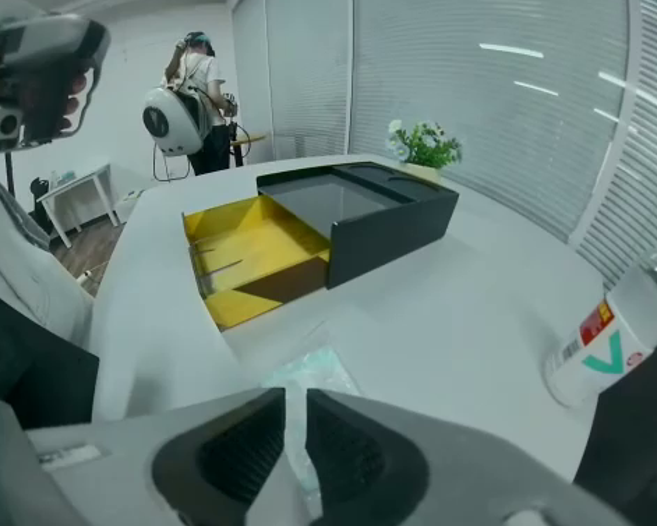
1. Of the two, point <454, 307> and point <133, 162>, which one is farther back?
Point <133, 162>.
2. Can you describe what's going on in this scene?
A gripper is reaching over a white table, with a clear packet at its jaws and a dark box with a yellow compartment sticking out in front of it. A white container stands on the right and a small plant with flowers sits toward the back. In the background, a person wearing a bulky white backpack-like device stands facing away, near blind-covered glass panels.
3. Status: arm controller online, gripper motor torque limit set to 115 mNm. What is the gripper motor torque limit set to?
The gripper motor torque limit is set to 115 mNm.
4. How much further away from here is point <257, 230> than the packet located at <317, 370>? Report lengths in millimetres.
166 millimetres.
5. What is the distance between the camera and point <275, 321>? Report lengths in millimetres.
196 millimetres.
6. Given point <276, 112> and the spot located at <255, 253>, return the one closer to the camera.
The spot located at <255, 253>.
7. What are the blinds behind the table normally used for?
Blocking light and giving privacy
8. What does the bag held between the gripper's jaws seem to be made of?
It seems to be made of thin, see-through plastic.
